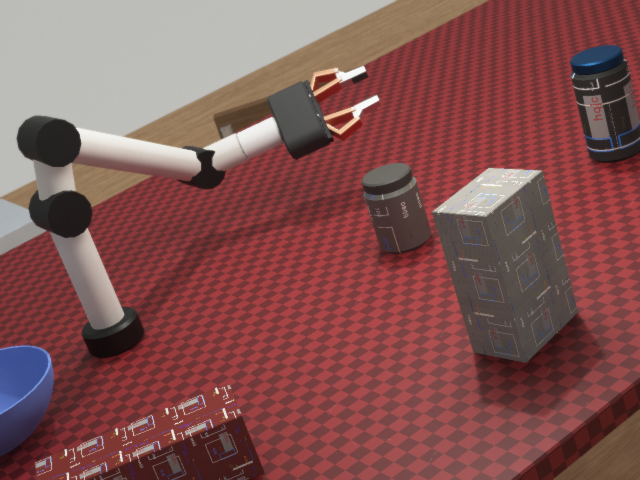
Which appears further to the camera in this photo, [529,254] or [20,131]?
[20,131]

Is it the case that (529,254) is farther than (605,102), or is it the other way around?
(605,102)

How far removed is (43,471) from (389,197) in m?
0.546

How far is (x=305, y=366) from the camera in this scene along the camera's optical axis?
4.180 feet

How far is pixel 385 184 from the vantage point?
4.647 ft

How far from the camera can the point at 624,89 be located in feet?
4.817

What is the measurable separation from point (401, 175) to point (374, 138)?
47.0 centimetres

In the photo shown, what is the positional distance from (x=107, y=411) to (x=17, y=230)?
6.290ft

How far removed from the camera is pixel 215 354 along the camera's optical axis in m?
1.366

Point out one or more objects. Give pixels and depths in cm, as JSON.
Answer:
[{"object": "jar", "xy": [606, 103], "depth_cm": 146.9}]

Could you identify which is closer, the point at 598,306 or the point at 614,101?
the point at 598,306

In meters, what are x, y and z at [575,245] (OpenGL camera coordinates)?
(0.296, -0.006, -1.335)

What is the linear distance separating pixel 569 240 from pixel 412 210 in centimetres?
19.9

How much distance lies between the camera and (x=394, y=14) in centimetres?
653.7

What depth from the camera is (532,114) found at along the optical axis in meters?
1.760

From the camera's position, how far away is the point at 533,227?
44.57 inches

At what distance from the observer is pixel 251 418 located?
47.63 inches

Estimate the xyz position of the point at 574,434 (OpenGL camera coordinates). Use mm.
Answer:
(225, -172, -1022)
